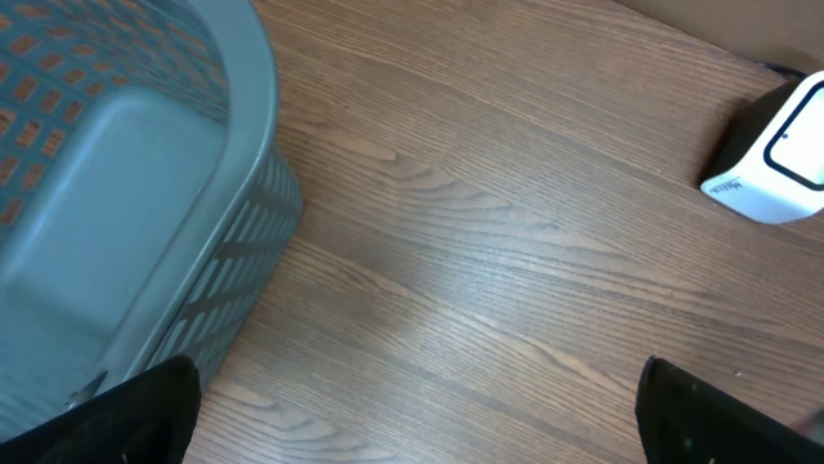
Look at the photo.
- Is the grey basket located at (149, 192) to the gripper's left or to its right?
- Left.
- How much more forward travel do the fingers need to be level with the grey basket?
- Roughly 13.2 inches.
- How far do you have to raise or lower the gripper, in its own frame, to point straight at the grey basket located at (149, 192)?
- 3.1 inches down.
